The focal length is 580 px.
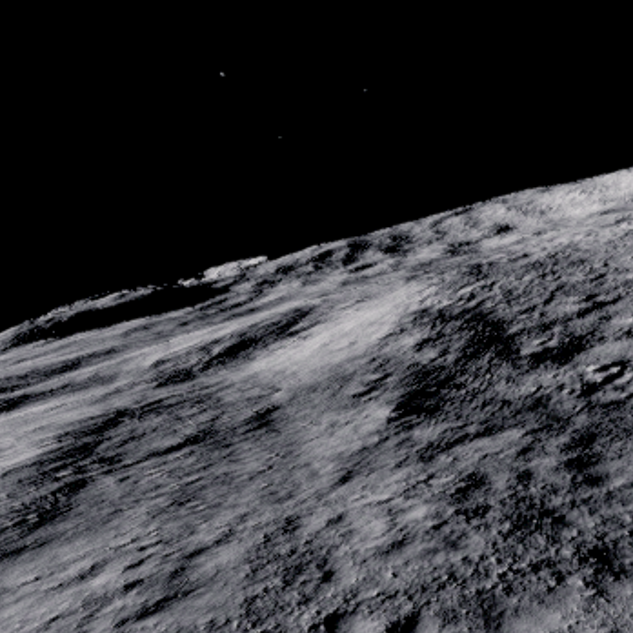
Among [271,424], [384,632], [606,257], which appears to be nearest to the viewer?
[384,632]

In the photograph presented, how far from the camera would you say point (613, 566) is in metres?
9.08

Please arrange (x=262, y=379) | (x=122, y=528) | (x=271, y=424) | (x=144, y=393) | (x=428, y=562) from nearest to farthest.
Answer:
(x=428, y=562) < (x=122, y=528) < (x=271, y=424) < (x=262, y=379) < (x=144, y=393)

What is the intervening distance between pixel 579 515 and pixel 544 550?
4.65 feet

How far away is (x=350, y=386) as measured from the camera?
79.0ft

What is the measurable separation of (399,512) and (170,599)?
476 cm

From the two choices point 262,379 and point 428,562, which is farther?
point 262,379

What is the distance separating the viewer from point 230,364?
3938cm

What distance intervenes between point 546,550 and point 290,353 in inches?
1058

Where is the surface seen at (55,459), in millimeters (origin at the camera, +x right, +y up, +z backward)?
(-9932, -5399, -21228)

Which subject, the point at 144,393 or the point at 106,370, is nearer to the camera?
the point at 144,393

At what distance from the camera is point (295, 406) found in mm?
22983

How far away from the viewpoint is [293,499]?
45.6ft

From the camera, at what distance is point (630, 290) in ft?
96.3

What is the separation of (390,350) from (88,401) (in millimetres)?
18868

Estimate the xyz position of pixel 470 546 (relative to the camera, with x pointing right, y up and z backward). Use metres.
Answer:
(2.47, -3.82, -10.29)

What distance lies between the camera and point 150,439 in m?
21.8

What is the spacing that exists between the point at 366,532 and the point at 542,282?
90.7 ft

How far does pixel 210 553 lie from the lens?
37.9ft

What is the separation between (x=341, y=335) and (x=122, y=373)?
19312 mm

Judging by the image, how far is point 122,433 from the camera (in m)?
23.4

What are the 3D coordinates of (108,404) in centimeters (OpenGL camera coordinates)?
(-1181, -496, -3173)
